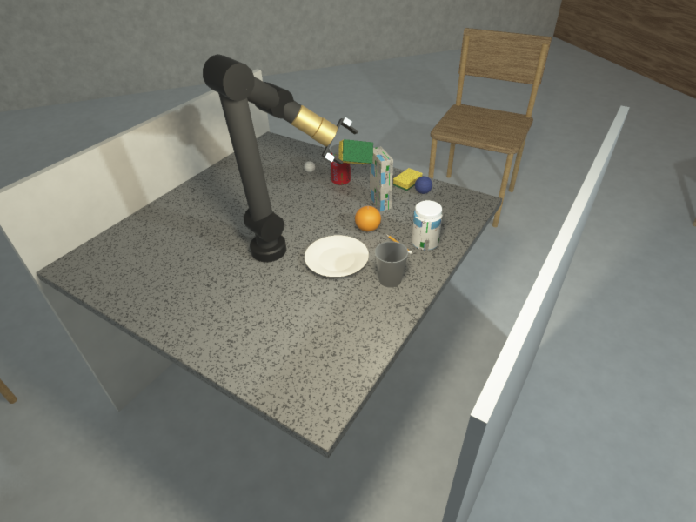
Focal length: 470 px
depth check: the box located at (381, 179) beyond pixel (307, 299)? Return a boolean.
true
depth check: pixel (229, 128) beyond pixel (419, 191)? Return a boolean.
false
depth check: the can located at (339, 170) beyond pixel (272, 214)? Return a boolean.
true
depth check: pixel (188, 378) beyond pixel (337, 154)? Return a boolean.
true
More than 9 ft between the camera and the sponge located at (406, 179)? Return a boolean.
false
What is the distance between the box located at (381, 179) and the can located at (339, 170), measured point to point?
roughly 0.7 ft
